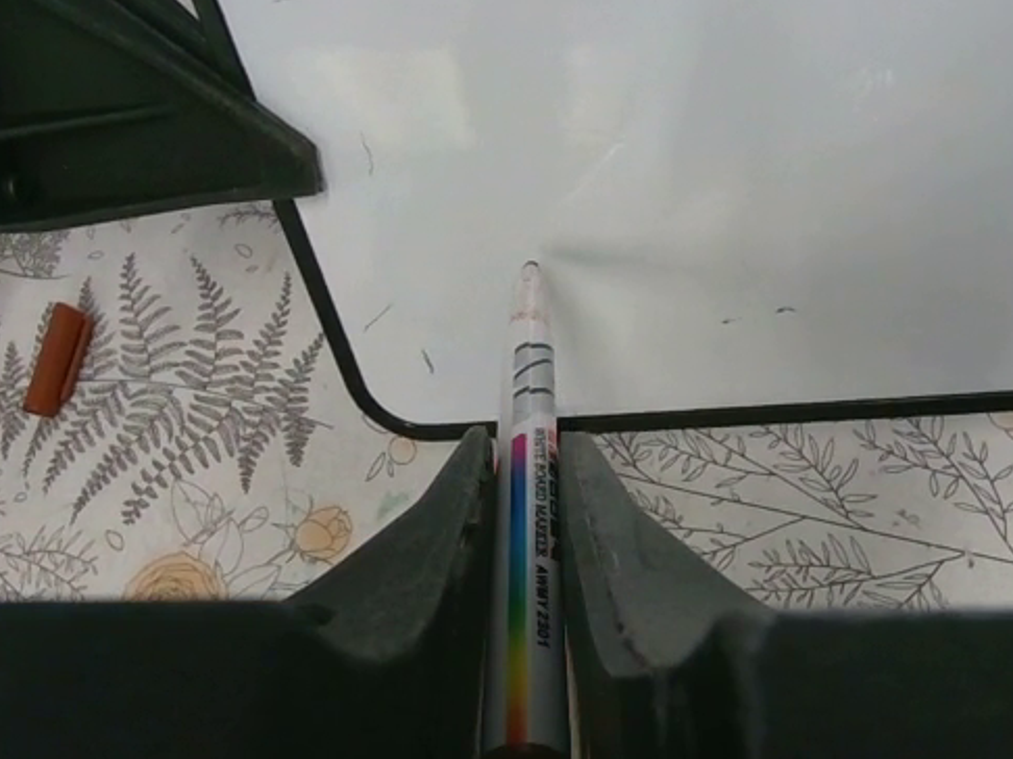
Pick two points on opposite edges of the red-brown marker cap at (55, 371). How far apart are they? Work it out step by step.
Actual size ≈ 4.1 cm
Edge pixels: (41, 416), (77, 307)
Size in pixels = sqrt((77 - 41)^2 + (416 - 307)^2) = 115 px
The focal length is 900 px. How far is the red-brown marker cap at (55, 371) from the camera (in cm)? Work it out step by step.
Depth = focal length * actual size / size in pixels = 900 * 4.1 / 115 = 32.1 cm
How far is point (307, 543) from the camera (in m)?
0.28
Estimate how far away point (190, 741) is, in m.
0.03
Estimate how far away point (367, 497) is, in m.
0.28
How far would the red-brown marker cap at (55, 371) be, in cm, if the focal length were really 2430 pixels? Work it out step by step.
Depth = focal length * actual size / size in pixels = 2430 * 4.1 / 115 = 86.6 cm
